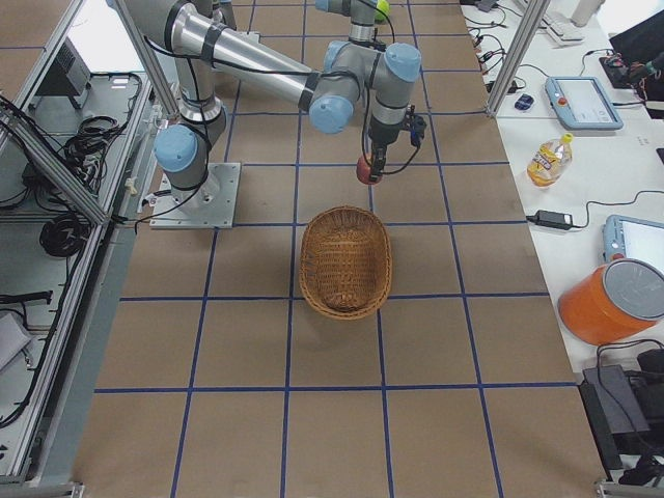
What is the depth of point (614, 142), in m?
1.440
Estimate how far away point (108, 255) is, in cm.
204.8
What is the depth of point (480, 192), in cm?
123.0
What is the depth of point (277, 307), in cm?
104.5
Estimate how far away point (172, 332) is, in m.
1.013
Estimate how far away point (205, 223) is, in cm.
117.9
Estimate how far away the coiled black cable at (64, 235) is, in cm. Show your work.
Endpoints: (39, 235), (88, 235)
Physical span ≈ 23.4 cm
Span in the image = 88 − 39 = 49 px
Focal length ≈ 380 px
Depth = focal length × physical span ÷ span in the image = 380 × 23.4 ÷ 49 = 181.5 cm
